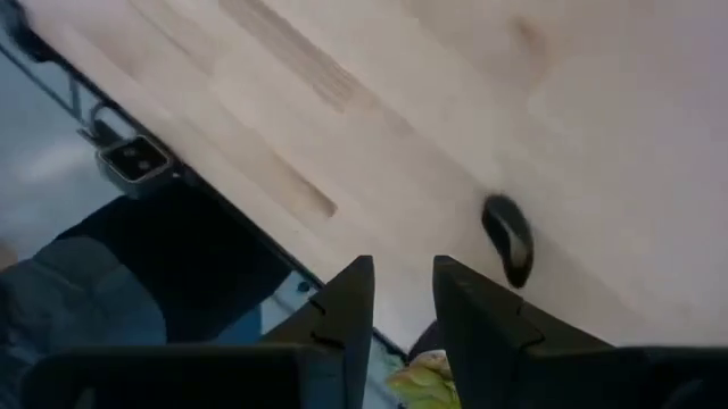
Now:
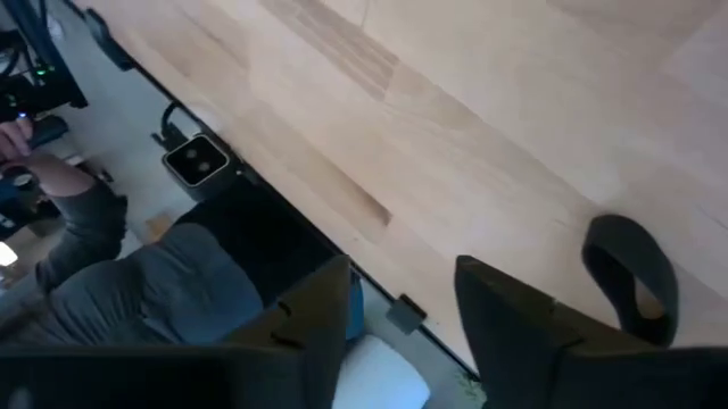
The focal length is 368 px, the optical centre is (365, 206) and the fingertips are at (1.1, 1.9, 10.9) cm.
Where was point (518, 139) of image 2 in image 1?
[440, 143]
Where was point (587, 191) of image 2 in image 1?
[480, 177]
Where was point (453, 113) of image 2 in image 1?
[396, 124]
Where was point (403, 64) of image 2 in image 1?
[361, 84]
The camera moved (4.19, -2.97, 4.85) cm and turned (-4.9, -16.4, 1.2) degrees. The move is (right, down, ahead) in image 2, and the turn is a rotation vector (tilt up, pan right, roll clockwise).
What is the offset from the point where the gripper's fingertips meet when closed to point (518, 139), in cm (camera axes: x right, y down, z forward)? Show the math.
Match in image 1: (440, 143)
Lens distortion: small
With the camera's turn undone = (440, 143) rotated by (4.9, 16.4, -1.2) degrees = (561, 98)
Parallax in x = 561 − 518 = 43 px
Pixels from centre = 561 − 365 = 196 px
Depth = (focal length × move right − pixels from centre × move ahead) / parallax = (368 × 4.19 − 196 × 4.85) / 43 = (1541.92 − 950.6) / 43 = 591.32 / 43 = 13.8 cm
Right of the camera = (x − centre x) × depth / focal length = (518 − 365) × 13.8 / 368 = 5.7 cm
Down from the camera = (y − centre y) × depth / focal length = (139 − 206) × 13.8 / 368 = -2.5 cm
From the fingertips = (right, down, depth) − fingertips = (5.7, -2.5, 13.8) − (1.1, 1.9, 10.9) = (4.6, -4.4, 2.9) cm
Between the fingers? no
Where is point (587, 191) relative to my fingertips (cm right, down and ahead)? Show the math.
Match in image 1: (480, 177)
Lens distortion: small
With the camera's turn undone = (480, 177) rotated by (4.9, 16.4, -1.2) degrees = (612, 134)
Parallax in y = 134 − 191 = -57 px
Pixels from centre = 134 − 206 = -72 px
Depth = (focal length × move down − pixels from centre × move ahead) / parallax = (368 × (-2.97) − (-72) × 4.85) / (-57) = (-1092.96 − (-349.2)) / (-57) = -743.76 / (-57) = 13.0 cm
Right of the camera = (x − centre x) × depth / focal length = (587 − 365) × 13.0 / 368 = 7.8 cm
Down from the camera = (y − centre y) × depth / focal length = (191 − 206) × 13.0 / 368 = -0.5 cm
From the fingertips = (right, down, depth) − fingertips = (7.8, -0.5, 13.0) − (1.1, 1.9, 10.9) = (6.7, -2.4, 2.1) cm
Between the fingers? no
